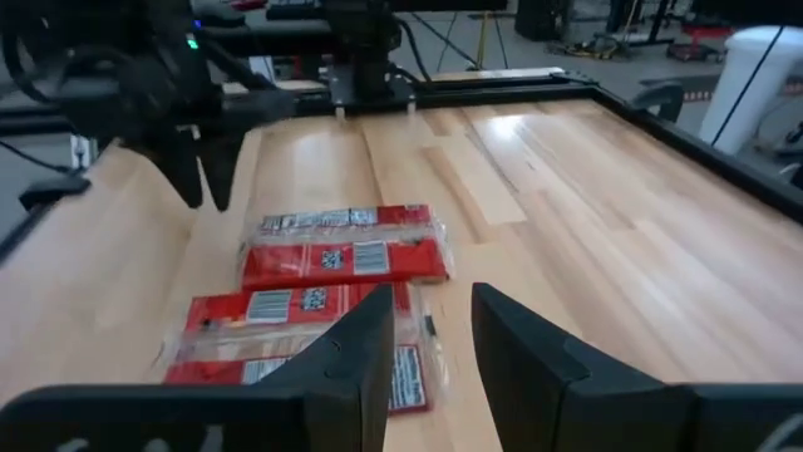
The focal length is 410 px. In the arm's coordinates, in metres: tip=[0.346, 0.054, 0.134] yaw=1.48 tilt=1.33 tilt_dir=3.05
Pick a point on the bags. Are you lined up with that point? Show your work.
Bags: pixel (338, 256)
Spot straight below the gripper: below the image
Error right in the image: about -0.061 m
Error up in the image: about 0.177 m
Image right, in the arm's axes = (cos(yaw), sin(yaw)) = (cos(1.48), sin(1.48)) = (0.091, 0.996)
Image up, in the arm's axes = (-sin(yaw), cos(yaw)) = (-0.996, 0.091)
Move = error right * image right + error up * image up = -0.061 * (0.091, 0.996) + 0.177 * (-0.996, 0.091) = (-0.182, -0.045) m
New position = tip + move = (0.346, 0.054) + (-0.182, -0.045) = (0.164, 0.009) m
Distance to move = sqrt((-0.182)^2 + (-0.045)^2) = 0.187 m
Lined up (within 0.02 m)? 0.187 >= 0.02, so no
